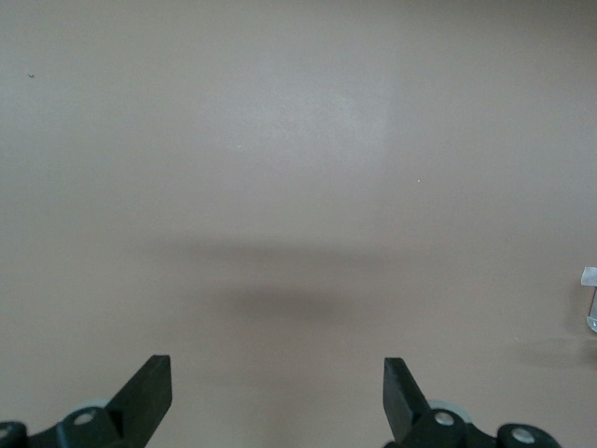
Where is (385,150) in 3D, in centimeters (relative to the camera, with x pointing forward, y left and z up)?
(54.1, -12.6, 11.6)

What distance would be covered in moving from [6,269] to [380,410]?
64.3 centimetres

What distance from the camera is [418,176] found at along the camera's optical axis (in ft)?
1.797

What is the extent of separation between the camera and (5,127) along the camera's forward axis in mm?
528

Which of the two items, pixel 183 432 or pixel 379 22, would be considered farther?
pixel 183 432

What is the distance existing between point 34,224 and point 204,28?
39.1 centimetres

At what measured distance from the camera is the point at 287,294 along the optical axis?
1.879 feet

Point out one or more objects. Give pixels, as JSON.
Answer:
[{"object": "box", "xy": [594, 301]}]

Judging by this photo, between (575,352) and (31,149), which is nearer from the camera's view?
(31,149)

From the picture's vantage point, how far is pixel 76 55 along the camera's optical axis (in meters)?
0.515

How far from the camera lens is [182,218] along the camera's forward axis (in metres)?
0.552

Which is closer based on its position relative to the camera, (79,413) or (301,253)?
(79,413)

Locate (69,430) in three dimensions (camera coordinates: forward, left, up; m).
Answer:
(0.098, 0.064, -0.056)

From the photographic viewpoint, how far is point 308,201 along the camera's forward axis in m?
0.551

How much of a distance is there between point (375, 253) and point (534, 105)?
1.059ft

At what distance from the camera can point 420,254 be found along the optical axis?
56.6 centimetres

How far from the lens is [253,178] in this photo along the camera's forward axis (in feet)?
1.788

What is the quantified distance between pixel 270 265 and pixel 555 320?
1.550 ft
